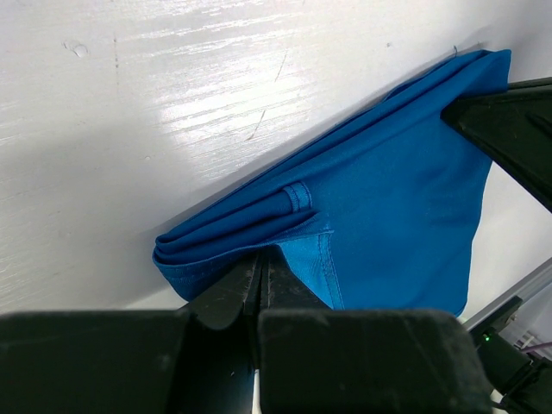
Question: How far does pixel (385, 389) lie from the point of view of this shot?
[A] 1.1 inches
[B] 0.5 inches
Answer: [A] 1.1 inches

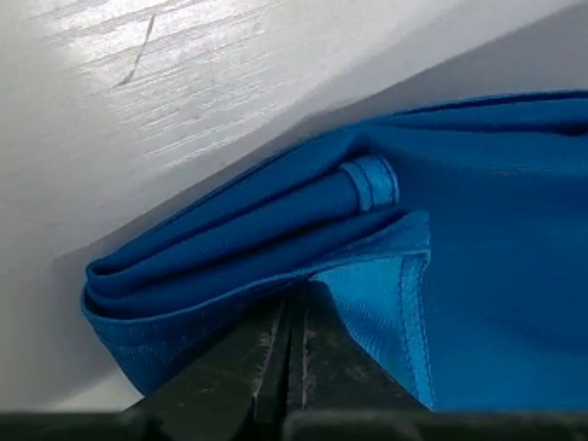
Question: How far does pixel (80, 23) lie from the point of view of this shot?
[A] 2.1 inches
[B] 3.9 inches
Answer: [B] 3.9 inches

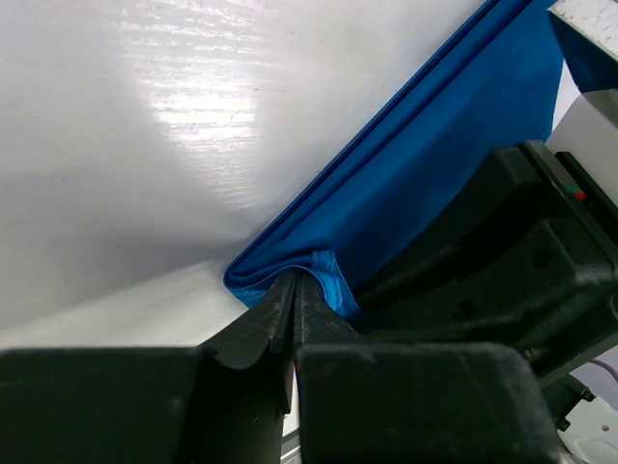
Question: How far does pixel (135, 164) lie from the point of view of this shot?
[A] 2.0 inches
[B] 4.3 inches
[C] 9.4 inches
[D] 20.2 inches
Answer: [B] 4.3 inches

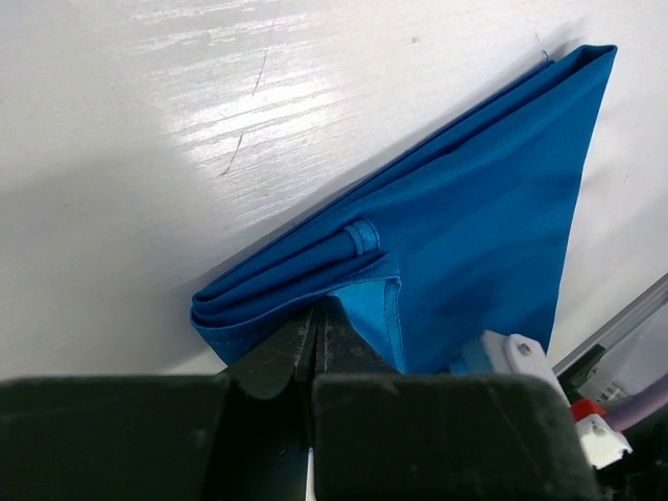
Question: How far does pixel (221, 251) lie from the point of view of this shot?
[A] 2.1 inches
[B] 0.5 inches
[C] 4.7 inches
[D] 1.0 inches
Answer: [C] 4.7 inches

